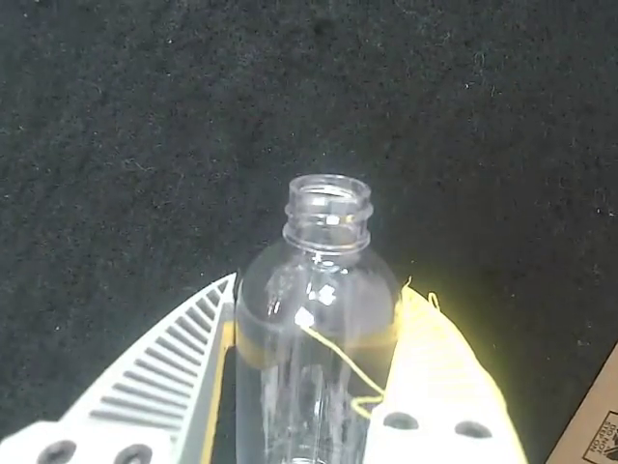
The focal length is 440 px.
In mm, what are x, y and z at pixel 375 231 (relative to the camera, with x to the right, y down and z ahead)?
(33, 2, 188)

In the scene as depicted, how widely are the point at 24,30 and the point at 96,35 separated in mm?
29

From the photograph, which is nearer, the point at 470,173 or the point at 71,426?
the point at 71,426

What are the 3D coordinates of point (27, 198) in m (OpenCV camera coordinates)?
(-0.106, -0.011, 0.173)

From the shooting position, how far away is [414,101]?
0.199m

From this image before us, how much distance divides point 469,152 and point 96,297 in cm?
17.0

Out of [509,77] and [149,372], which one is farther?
[509,77]

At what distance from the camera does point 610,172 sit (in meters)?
0.206

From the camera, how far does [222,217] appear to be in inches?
7.14

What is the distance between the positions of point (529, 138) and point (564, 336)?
89 mm

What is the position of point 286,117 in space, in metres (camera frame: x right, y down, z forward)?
(-0.005, -0.048, 0.191)

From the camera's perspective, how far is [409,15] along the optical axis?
8.07 inches

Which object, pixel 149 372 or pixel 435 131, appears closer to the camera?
pixel 149 372

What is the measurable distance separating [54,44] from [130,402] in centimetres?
16.2

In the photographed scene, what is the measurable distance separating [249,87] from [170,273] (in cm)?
8.6

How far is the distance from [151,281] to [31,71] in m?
0.100

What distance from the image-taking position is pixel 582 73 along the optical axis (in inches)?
8.33

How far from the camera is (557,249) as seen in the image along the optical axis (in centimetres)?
19.7

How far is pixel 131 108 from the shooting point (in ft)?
0.601

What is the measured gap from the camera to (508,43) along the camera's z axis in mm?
209

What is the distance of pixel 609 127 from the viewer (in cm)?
20.9
